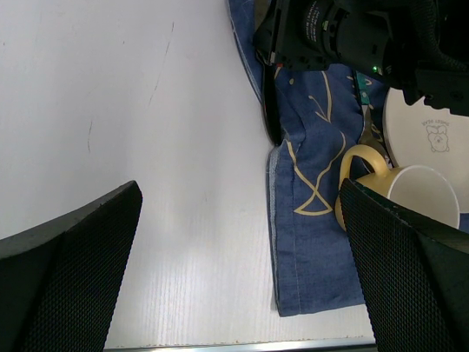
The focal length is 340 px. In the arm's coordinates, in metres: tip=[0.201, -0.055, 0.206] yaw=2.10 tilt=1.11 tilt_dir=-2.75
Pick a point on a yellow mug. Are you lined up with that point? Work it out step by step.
Yellow mug: pixel (417, 187)
Going straight down, the gripper lands at: (188, 203)
Gap right in the picture ≈ 0.208 m
Gap up in the picture ≈ 0.013 m
Picture right, in the arm's axes = (cos(yaw), sin(yaw)) = (cos(2.10), sin(2.10)) = (-0.505, 0.863)
Picture up, in the arm's axes = (-sin(yaw), cos(yaw)) = (-0.863, -0.505)
Move = gap right · picture right + gap up · picture up = 0.208 · (-0.505, 0.863) + 0.013 · (-0.863, -0.505) = (-0.116, 0.173) m
Target = tip + move = (0.201, -0.055) + (-0.116, 0.173) = (0.085, 0.118) m
Distance to move = √((-0.116)² + 0.173²) = 0.208 m
Lined up (within 0.02 m)? 0.208 ≥ 0.02, so no
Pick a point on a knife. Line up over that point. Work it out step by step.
Knife: pixel (270, 109)
Going straight down, the gripper lands at: (188, 203)
Gap right in the picture ≈ 0.082 m
Gap up in the picture ≈ 0.098 m
Picture right, in the arm's axes = (cos(yaw), sin(yaw)) = (cos(2.10), sin(2.10)) = (-0.505, 0.863)
Picture up, in the arm's axes = (-sin(yaw), cos(yaw)) = (-0.863, -0.505)
Move = gap right · picture right + gap up · picture up = 0.082 · (-0.505, 0.863) + 0.098 · (-0.863, -0.505) = (-0.126, 0.021) m
Target = tip + move = (0.201, -0.055) + (-0.126, 0.021) = (0.075, -0.034) m
Distance to move = √((-0.126)² + 0.021²) = 0.128 m
Lined up already (within 0.02 m)? 0.128 ≥ 0.02, so no
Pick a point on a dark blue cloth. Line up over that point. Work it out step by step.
Dark blue cloth: pixel (314, 271)
Going straight down, the gripper lands at: (188, 203)
Gap right in the picture ≈ 0.131 m
Gap up in the picture ≈ -0.070 m
Picture right, in the arm's axes = (cos(yaw), sin(yaw)) = (cos(2.10), sin(2.10)) = (-0.505, 0.863)
Picture up, in the arm's axes = (-sin(yaw), cos(yaw)) = (-0.863, -0.505)
Move = gap right · picture right + gap up · picture up = 0.131 · (-0.505, 0.863) + (-0.070) · (-0.863, -0.505) = (-0.006, 0.148) m
Target = tip + move = (0.201, -0.055) + (-0.006, 0.148) = (0.195, 0.093) m
Distance to move = √((-0.006)² + 0.148²) = 0.148 m
Lined up already (within 0.02 m)? 0.148 ≥ 0.02, so no
